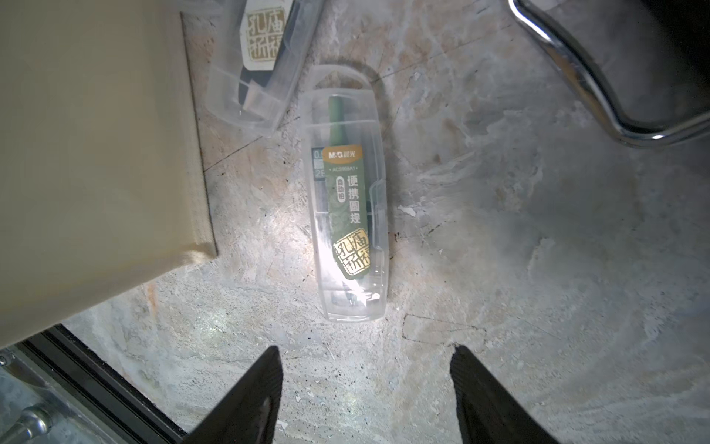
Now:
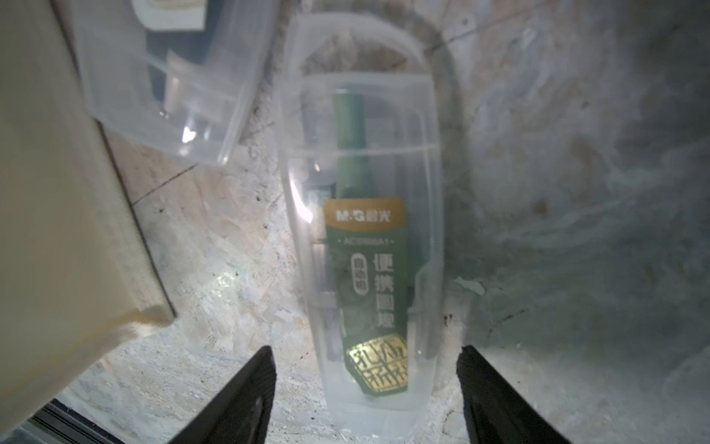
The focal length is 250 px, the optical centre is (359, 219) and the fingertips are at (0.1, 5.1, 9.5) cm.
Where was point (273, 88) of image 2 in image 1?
[298, 99]
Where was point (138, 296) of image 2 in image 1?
[197, 234]
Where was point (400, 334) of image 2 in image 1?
[364, 228]
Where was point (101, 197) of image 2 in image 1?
[189, 163]
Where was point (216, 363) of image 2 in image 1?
[241, 293]
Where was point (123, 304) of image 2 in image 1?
[186, 238]
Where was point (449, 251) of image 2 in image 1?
[392, 187]
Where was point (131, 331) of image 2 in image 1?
[190, 257]
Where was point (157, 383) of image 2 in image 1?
[190, 321]
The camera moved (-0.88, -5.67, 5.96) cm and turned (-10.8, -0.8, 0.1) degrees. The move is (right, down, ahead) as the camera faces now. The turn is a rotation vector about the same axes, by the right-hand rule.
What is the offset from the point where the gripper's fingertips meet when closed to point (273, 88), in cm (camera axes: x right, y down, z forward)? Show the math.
In image 1: (298, 99)
Lens distortion: small, but non-square pixels can throw off triangulation
Depth by eye ≈ 7.8 cm
Right of the camera ≈ -2.7 cm
Down from the camera ≈ -3.8 cm
Offset = (right, down, depth) − fingertips = (-2.7, -3.8, 7.8) − (0.1, 5.1, 9.5) = (-2.8, -8.9, -1.7) cm
Would the fingertips close on that exact spot? no
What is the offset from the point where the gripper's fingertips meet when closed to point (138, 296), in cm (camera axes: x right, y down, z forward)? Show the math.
In image 1: (197, 234)
Lens distortion: small
With the camera's turn undone = (197, 234) rotated by (10.8, 0.8, -0.1) degrees = (201, 187)
Shift in y = 187 − 296 = -109 px
Pixels from centre = 187 − 219 = -32 px
Depth = (focal length × move down − pixels from centre × move ahead) / shift = (250 × (-5.67) − (-32) × 5.96) / (-109) = (-1417.5 − (-190.72)) / (-109) = -1226.78 / (-109) = 11.3 cm
Right of the camera ≈ -10.1 cm
Down from the camera ≈ 3.3 cm
Offset = (right, down, depth) − fingertips = (-10.1, 3.3, 11.3) − (0.1, 5.1, 9.5) = (-10.2, -1.8, 1.8) cm
Would the fingertips close on that exact spot? no
